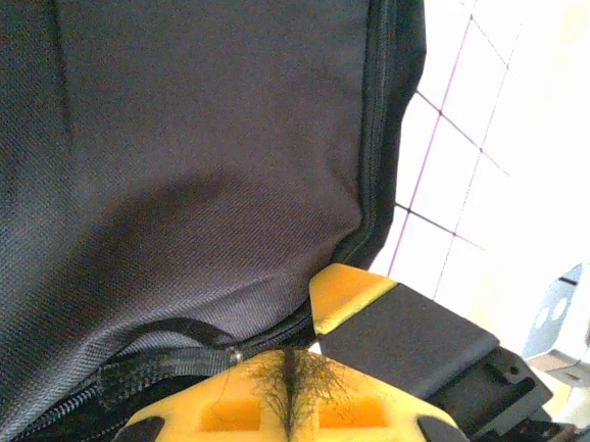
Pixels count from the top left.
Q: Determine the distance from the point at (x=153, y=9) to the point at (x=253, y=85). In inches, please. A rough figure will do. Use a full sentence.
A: Going straight from the point at (x=153, y=9) to the point at (x=253, y=85) covers 2 inches.
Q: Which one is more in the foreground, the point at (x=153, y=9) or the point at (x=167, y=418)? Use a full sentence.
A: Between the point at (x=153, y=9) and the point at (x=167, y=418), the lens is nearest to the point at (x=167, y=418).
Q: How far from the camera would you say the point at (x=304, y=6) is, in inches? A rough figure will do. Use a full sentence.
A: The point at (x=304, y=6) sits 7 inches from the camera.
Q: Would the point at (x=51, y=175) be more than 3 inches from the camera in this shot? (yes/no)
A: Yes
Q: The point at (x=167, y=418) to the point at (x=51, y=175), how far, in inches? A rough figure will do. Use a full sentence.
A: The point at (x=167, y=418) and the point at (x=51, y=175) are 4 inches apart.
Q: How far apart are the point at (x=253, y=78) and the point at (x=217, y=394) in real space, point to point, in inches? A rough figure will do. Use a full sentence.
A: The direct distance between the point at (x=253, y=78) and the point at (x=217, y=394) works out to 5 inches.
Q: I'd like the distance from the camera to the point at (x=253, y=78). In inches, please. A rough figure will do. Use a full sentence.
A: Measured from the camera, the point at (x=253, y=78) is 7 inches away.
